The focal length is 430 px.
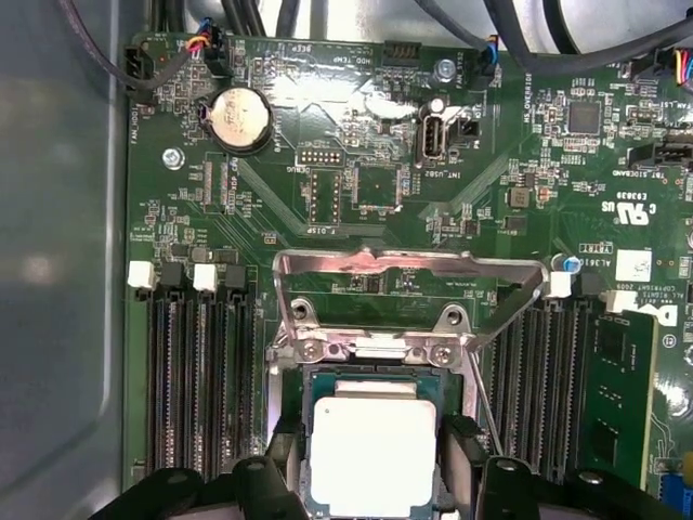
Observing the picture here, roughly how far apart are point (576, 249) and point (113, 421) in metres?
0.18

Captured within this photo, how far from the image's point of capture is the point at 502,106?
6.07 inches

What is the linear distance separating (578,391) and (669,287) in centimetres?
5.2

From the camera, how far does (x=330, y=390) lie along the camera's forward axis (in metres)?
0.15

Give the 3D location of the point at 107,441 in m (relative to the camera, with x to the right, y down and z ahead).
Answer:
(-0.083, 0.061, 0.148)

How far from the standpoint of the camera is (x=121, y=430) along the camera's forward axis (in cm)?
15.5

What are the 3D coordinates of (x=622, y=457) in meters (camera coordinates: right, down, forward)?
(0.088, 0.061, 0.135)

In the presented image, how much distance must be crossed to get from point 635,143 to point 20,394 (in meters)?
0.21

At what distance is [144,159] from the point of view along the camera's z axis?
15.1 cm

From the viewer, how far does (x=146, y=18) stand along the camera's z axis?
0.16 metres

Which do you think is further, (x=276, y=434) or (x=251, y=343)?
(x=251, y=343)

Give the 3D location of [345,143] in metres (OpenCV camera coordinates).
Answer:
(0.000, -0.044, 0.153)

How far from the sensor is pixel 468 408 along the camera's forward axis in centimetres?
15.8

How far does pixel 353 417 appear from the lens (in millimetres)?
145

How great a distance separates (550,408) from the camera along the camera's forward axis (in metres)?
0.16

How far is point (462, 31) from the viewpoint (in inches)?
4.79

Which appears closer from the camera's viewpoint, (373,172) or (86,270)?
(86,270)

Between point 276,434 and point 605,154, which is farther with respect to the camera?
point 605,154

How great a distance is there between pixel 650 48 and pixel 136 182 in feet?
0.60

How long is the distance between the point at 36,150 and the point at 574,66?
0.17 m

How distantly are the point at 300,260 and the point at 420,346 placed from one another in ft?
0.17
